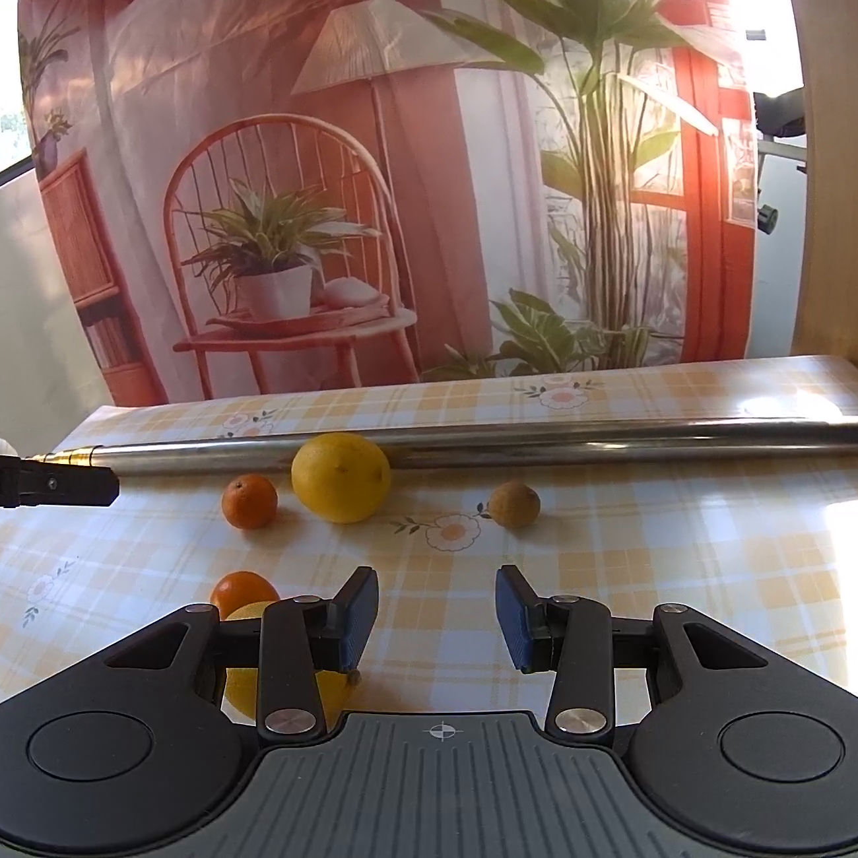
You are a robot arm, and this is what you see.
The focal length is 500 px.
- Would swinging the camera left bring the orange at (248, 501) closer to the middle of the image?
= yes
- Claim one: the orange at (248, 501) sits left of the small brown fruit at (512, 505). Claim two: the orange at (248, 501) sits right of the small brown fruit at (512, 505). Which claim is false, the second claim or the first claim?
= the second claim
